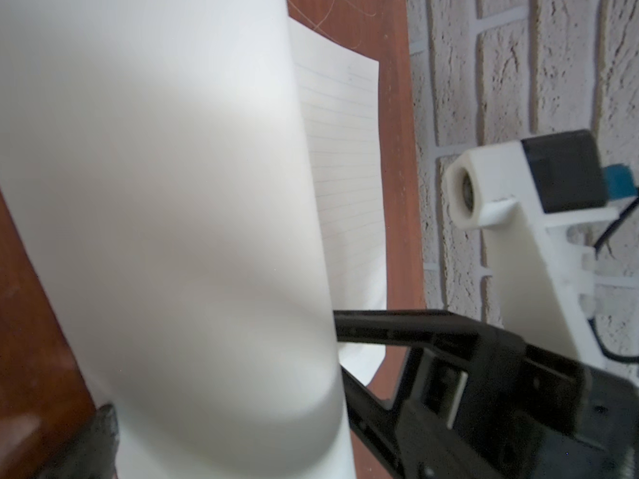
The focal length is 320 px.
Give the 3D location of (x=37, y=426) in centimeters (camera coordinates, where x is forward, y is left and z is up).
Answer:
(7.7, 7.7, -4.8)

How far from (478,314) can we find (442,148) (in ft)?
0.68

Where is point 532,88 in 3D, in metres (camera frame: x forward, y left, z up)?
(0.368, -0.214, 0.147)

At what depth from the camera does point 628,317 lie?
395 millimetres

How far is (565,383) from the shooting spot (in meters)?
0.11

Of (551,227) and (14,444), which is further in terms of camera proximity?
(551,227)

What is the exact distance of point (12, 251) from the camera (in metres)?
0.07

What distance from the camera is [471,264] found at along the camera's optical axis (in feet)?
1.47

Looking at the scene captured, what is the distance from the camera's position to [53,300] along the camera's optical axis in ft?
0.26

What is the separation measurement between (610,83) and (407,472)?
397 mm

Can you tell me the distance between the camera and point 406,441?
9.7cm

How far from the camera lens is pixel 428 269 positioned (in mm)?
477

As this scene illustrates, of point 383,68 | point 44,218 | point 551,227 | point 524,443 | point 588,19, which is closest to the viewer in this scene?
point 44,218

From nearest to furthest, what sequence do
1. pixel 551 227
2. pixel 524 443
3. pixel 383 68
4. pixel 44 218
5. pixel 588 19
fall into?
pixel 44 218 < pixel 524 443 < pixel 551 227 < pixel 383 68 < pixel 588 19

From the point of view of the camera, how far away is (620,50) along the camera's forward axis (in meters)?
0.33

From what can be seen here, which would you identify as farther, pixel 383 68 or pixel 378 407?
pixel 383 68

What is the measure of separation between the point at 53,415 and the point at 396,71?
13.33 inches

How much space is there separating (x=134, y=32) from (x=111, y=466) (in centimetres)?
10.2

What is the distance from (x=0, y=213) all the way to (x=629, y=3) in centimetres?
46.5

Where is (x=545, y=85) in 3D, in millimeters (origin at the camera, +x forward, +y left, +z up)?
(363, -223, 147)

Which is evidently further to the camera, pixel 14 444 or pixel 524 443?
pixel 524 443

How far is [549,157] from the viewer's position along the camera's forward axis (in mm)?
136
